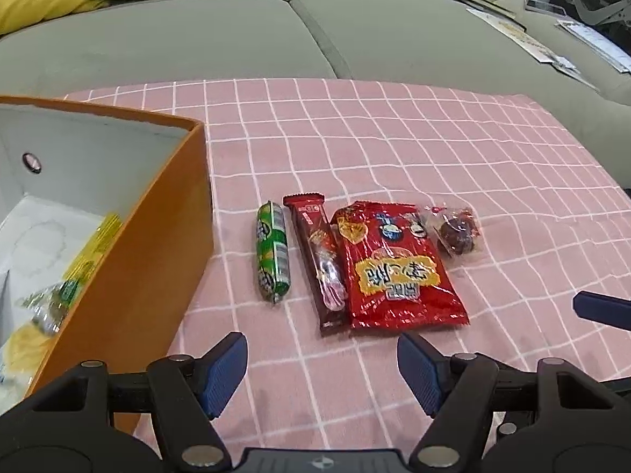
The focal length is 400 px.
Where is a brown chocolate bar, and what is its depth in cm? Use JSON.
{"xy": [324, 269], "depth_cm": 28.8}
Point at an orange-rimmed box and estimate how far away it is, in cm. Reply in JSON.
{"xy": [34, 233], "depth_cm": 28.2}
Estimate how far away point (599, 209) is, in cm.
42.0
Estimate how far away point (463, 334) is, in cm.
27.9
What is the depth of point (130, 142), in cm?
23.7
